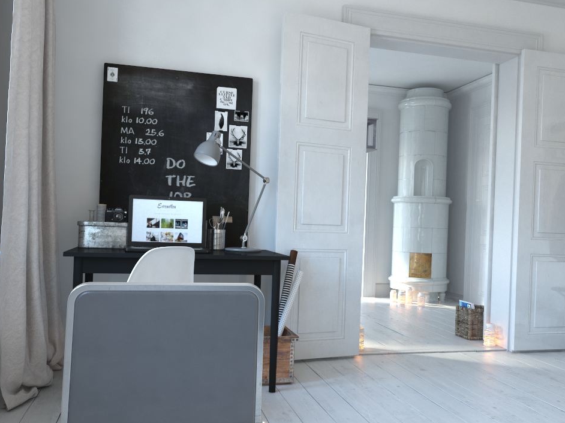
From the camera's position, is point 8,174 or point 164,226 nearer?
point 8,174

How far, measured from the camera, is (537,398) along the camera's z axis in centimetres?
296

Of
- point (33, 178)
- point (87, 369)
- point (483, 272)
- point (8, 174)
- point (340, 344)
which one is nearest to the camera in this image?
point (87, 369)

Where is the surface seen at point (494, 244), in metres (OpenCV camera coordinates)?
(1.75, 0.27, 4.35)

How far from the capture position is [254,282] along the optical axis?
3438mm

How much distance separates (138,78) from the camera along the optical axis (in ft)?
11.2

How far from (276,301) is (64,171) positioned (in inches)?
62.6

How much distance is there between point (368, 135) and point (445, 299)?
2.88 meters

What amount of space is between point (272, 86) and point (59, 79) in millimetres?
1366

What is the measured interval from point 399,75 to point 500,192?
276 centimetres

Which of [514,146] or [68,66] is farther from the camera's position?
[514,146]

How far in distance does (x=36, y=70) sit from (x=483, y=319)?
151 inches

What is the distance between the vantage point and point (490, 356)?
154 inches

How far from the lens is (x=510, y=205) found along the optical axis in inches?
165

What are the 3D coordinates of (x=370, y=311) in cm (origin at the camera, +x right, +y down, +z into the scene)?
(98, 111, 585)

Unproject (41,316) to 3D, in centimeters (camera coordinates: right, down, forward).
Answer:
(-122, 53, 270)

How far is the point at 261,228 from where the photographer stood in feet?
12.0

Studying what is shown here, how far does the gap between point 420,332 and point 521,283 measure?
1.05m

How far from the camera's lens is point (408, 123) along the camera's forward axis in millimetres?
6836

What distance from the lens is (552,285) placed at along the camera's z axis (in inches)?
163

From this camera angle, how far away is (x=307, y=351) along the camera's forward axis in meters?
3.59

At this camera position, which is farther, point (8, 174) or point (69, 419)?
point (8, 174)

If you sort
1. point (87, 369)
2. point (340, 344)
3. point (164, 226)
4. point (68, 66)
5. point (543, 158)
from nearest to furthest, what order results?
point (87, 369) → point (164, 226) → point (68, 66) → point (340, 344) → point (543, 158)
